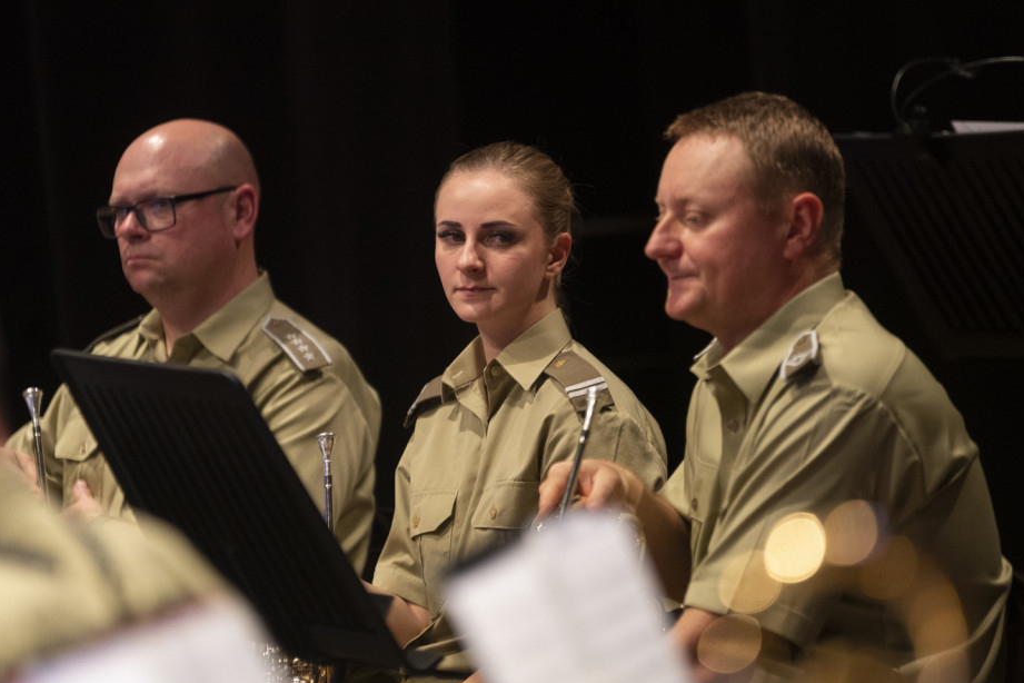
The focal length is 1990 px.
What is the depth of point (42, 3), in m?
3.101
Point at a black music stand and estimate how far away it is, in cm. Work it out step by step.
Position in the image: (232, 500)
Opposite edges: (59, 348), (390, 666)
Apparent size = √((390 - 59)² + (666 - 348)²) = 459 px
Real size ≈ 46.3 cm
Distance = focal length × real size / apparent size = 1990 × 46.3 / 459 = 200.7 cm
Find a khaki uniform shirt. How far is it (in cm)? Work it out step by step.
Position in the image: (270, 393)
Opposite edges: (18, 431), (380, 411)
Apparent size = √((380 - 18)² + (431 - 411)²) = 363 px
Real size ≈ 47.9 cm
Distance = focal length × real size / apparent size = 1990 × 47.9 / 363 = 262.6 cm
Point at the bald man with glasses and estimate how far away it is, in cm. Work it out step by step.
Position in the image: (216, 328)
Opposite edges: (133, 140), (359, 571)
Apparent size = √((359 - 133)² + (571 - 140)²) = 487 px
Real size ≈ 65.9 cm
Distance = focal length × real size / apparent size = 1990 × 65.9 / 487 = 269.3 cm
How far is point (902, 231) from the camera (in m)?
2.195
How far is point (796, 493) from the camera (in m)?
1.969
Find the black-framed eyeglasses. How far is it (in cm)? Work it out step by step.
Position in the image: (149, 211)
Opposite edges: (98, 225), (238, 187)
Apparent size = √((238 - 98)² + (225 - 187)²) = 145 px
Real size ≈ 19.6 cm
Distance = focal length × real size / apparent size = 1990 × 19.6 / 145 = 269.0 cm
